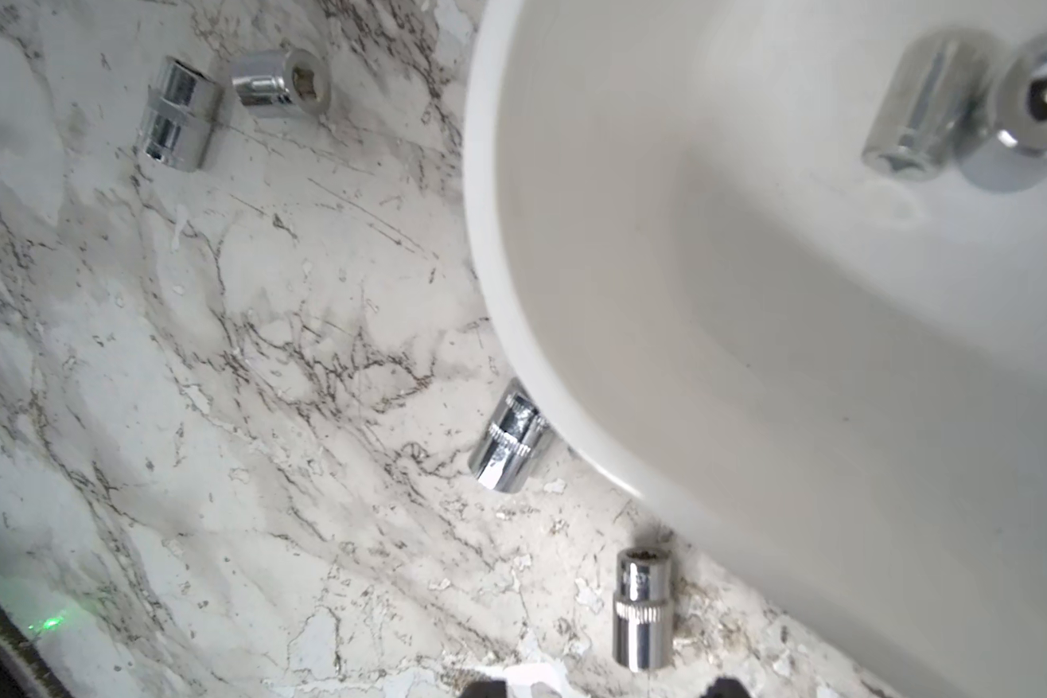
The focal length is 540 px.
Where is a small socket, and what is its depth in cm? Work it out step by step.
Location: (638, 608)
Edges: (612, 607), (673, 610)
Span in pixels = sqrt((673 - 612)**2 + (610 - 607)**2) = 61 px
Real span ~ 1.5 cm
Distance from the camera = focal length * real span / span in pixels = 540 * 1.5 / 61 = 13.3 cm
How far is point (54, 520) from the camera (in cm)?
23.5
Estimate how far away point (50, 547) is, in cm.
23.8
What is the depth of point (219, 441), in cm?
19.5
